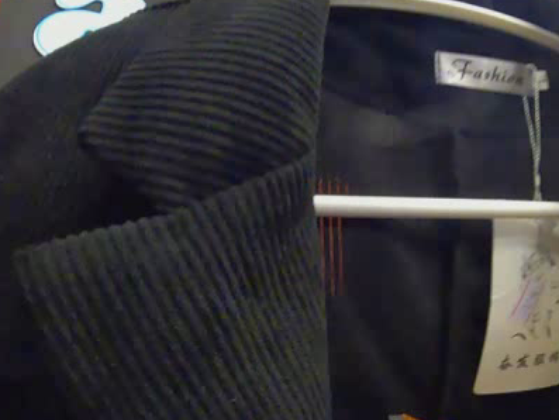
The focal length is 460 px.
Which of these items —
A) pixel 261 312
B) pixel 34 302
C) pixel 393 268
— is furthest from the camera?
pixel 393 268

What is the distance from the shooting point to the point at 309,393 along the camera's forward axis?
10.2 centimetres

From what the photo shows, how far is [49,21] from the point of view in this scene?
69.8cm

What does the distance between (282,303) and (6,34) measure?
82.3 cm

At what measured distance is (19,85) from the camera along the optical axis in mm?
143

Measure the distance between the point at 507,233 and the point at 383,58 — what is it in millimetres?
92

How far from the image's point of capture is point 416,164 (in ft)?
0.534

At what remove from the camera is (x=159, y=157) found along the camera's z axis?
0.329 feet

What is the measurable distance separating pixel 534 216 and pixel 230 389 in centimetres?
13.2

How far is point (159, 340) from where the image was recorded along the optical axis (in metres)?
0.086

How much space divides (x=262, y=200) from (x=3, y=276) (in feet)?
0.288

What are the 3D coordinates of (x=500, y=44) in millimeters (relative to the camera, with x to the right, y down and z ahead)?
(97, -83, 169)

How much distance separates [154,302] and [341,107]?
11.0 cm

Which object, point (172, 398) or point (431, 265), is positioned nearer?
point (172, 398)

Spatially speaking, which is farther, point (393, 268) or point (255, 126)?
point (393, 268)

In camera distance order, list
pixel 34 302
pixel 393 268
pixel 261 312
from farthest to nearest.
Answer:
pixel 393 268
pixel 261 312
pixel 34 302

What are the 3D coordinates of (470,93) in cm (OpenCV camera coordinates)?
(7.9, -5.5, 16.9)

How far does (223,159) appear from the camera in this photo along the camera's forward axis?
0.334ft

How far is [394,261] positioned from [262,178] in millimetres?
74

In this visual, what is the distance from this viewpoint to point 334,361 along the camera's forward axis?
0.147 meters

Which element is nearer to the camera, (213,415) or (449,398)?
(213,415)

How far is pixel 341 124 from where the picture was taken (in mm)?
161

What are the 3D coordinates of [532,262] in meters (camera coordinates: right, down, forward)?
(0.101, 0.023, 0.159)
